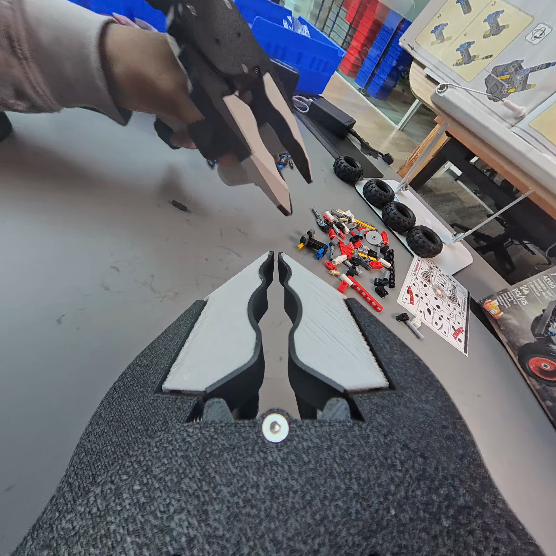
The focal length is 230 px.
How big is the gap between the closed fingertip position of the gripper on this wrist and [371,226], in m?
0.267

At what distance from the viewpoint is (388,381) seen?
0.066 m

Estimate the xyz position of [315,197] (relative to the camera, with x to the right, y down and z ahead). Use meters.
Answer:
(0.059, -0.126, 0.363)

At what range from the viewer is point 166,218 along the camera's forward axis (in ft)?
0.784

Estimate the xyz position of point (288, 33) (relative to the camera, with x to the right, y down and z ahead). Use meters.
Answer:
(0.022, -0.507, 0.483)

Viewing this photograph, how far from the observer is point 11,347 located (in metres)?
0.144

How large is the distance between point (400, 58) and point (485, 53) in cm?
494.0

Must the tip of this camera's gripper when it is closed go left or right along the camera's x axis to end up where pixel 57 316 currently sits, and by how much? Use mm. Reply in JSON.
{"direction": "left", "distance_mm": 152}

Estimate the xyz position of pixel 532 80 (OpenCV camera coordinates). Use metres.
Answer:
(0.291, -0.226, 0.267)

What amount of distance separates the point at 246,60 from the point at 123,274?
198 millimetres

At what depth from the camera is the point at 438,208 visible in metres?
2.372

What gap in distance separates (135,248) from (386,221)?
0.355 meters

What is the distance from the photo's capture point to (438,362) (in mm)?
264

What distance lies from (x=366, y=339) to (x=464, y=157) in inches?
71.24

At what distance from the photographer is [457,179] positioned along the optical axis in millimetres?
3139

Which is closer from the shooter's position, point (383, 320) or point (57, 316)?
point (57, 316)

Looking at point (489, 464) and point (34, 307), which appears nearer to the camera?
point (34, 307)

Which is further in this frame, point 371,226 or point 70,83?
point 371,226

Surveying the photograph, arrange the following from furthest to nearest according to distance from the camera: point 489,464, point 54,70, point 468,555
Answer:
point 489,464
point 54,70
point 468,555

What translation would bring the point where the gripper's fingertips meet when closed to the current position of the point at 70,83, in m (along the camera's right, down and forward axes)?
(-0.169, -0.144, 0.037)

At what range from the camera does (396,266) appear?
0.337 metres

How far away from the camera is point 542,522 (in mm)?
204

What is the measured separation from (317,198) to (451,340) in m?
0.265

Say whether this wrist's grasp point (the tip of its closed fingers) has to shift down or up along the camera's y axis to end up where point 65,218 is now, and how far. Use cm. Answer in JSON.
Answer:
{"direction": "up", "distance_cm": 3.7}

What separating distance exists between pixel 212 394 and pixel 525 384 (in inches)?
16.50

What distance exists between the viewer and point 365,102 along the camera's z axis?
371.1cm

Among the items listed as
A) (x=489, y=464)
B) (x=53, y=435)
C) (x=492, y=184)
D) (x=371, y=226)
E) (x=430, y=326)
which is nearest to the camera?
(x=53, y=435)
